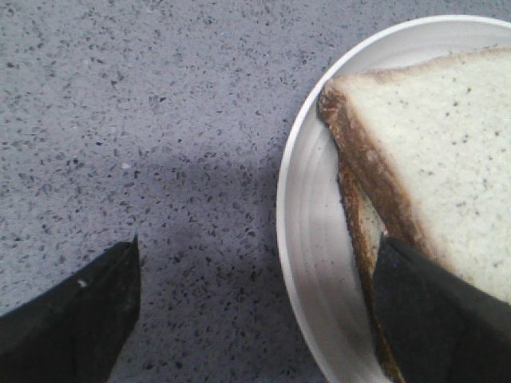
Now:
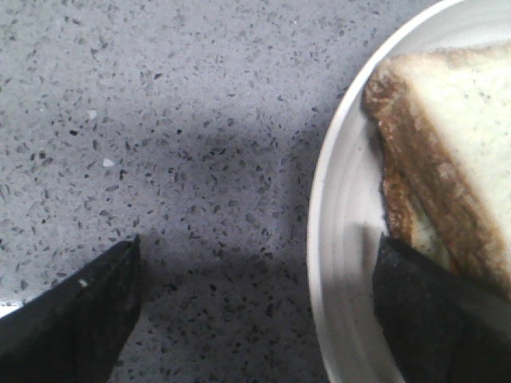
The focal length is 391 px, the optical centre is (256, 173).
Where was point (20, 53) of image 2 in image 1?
[58, 86]
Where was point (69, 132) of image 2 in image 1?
[96, 143]
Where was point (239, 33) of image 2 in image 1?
[224, 65]
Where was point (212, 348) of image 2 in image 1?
[209, 304]
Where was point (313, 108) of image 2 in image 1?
[283, 120]
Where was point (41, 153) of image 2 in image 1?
[75, 160]
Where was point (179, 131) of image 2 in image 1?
[179, 140]
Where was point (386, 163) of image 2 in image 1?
[340, 159]
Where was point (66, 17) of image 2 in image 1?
[92, 58]
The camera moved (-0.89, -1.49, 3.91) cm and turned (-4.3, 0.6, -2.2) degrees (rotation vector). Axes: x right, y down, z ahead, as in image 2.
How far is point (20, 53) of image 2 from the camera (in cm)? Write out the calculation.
Match in image 1: (58, 86)
Lens distortion: small
With the camera's turn undone = (58, 86) rotated by (4.3, -0.6, 2.2) degrees = (53, 46)
Parallax in x = 53 - 20 = 33 px
Pixels from centre = 53 - 256 = -203 px
Depth = (focal length * move right - pixels from centre * move ahead) / parallax = (391 * (-0.89) - (-203) * 3.91) / 33 = (-347.99 - (-793.73)) / 33 = 445.74 / 33 = 13.5 cm
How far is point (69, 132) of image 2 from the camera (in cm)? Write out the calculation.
Match in image 1: (96, 143)
Lens distortion: small
With the camera's turn undone = (96, 143) rotated by (4.3, -0.6, 2.2) degrees = (92, 107)
Parallax in y = 107 - 132 = -25 px
Pixels from centre = 107 - 173 = -66 px
Depth = (focal length * move down - pixels from centre * move ahead) / parallax = (391 * (-1.49) - (-66) * 3.91) / (-25) = (-582.59 - (-258.06)) / (-25) = -324.53 / (-25) = 13.0 cm
